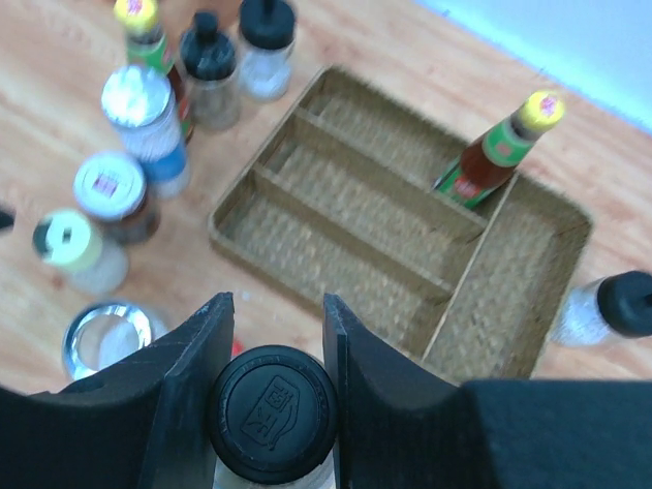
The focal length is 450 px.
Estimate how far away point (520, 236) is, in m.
0.54
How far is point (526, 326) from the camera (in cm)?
49.1
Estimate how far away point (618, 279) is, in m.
0.41
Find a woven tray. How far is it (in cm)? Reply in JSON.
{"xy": [331, 221], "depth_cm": 46.5}
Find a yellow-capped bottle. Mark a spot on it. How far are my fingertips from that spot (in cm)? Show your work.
Where the fingertips would meet: pixel (277, 304), depth: about 14.9 cm
Yellow-capped bottle: pixel (480, 170), depth: about 43.3 cm
Forward = object depth - fingertip depth = 43.3 - 14.9 = 28.4 cm
Right of the fingertips: about 18.7 cm
Down from the fingertips: about -9.3 cm
Straight-line distance = sqrt(forward^2 + right^2 + down^2) = sqrt(28.4^2 + 18.7^2 + (-9.3)^2) = 35.3 cm
